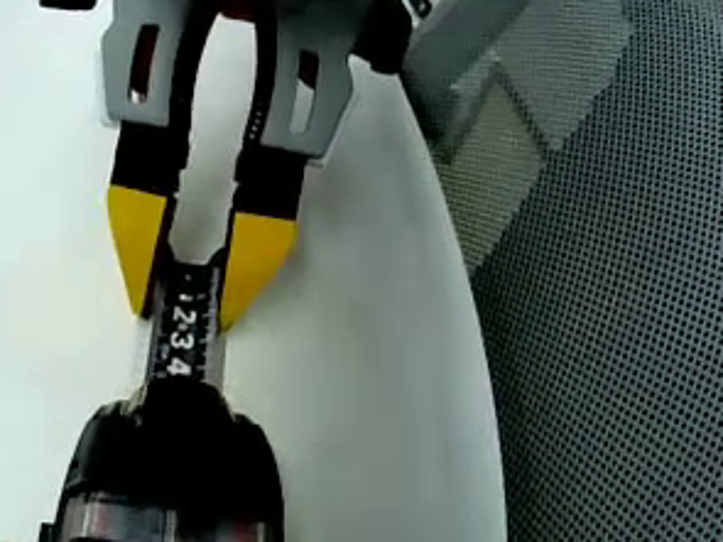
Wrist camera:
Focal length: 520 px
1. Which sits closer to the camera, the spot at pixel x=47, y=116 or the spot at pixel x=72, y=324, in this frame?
spot at pixel x=72, y=324
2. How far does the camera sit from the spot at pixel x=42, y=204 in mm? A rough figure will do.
186
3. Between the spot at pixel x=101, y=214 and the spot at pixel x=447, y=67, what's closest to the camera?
spot at pixel x=101, y=214
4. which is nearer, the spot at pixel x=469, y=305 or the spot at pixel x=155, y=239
spot at pixel x=155, y=239
